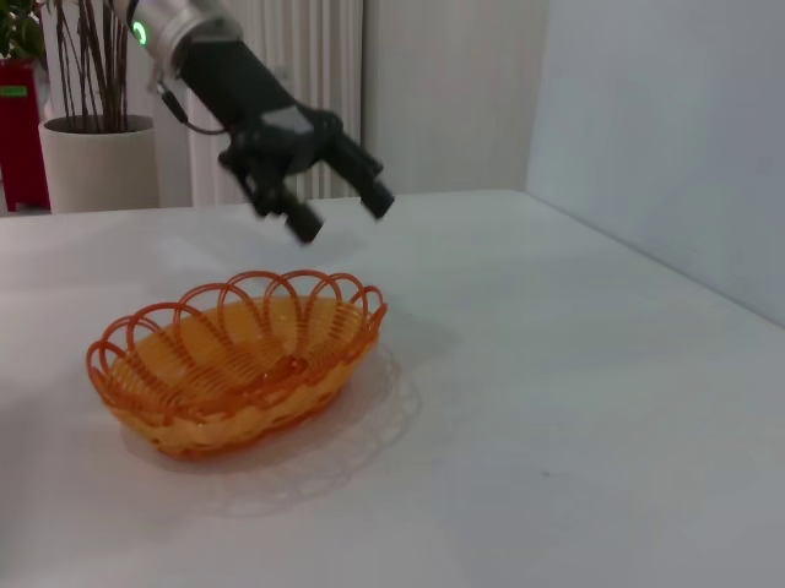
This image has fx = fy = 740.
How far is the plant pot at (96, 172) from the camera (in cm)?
215.9
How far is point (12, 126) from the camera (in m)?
2.652
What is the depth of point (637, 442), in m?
0.377
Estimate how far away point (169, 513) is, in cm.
31.4
